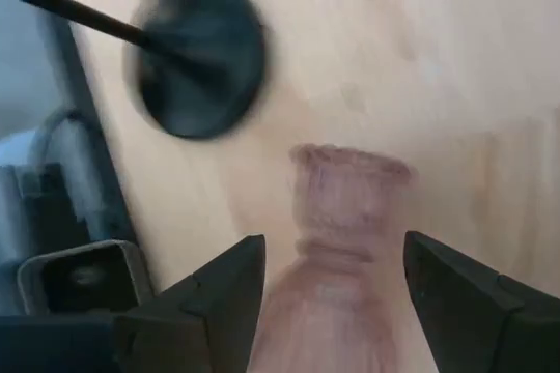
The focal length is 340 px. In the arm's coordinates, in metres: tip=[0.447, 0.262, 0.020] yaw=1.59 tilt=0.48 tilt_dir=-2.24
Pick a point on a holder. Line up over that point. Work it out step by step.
Holder: at (345, 238)
Spot straight below the gripper: (348, 239)
Error right in the picture ≈ -0.001 m
Error up in the picture ≈ 0.000 m
Picture right, in the arm's axes = (cos(yaw), sin(yaw)) = (cos(1.59), sin(1.59)) = (-0.019, 1.000)
Picture up, in the arm's axes = (-sin(yaw), cos(yaw)) = (-1.000, -0.019)
Move = error right · picture right + error up · picture up = -0.001 · (-0.019, 1.000) + 0.000 · (-1.000, -0.019) = (0.000, -0.001) m
Goal = tip + move = (0.447, 0.262) + (0.000, -0.001) = (0.447, 0.261) m
Distance to move = √(0.000² + (-0.001)²) = 0.001 m
Lined up to begin with (within 0.02 m)? 0.001 < 0.02, so yes
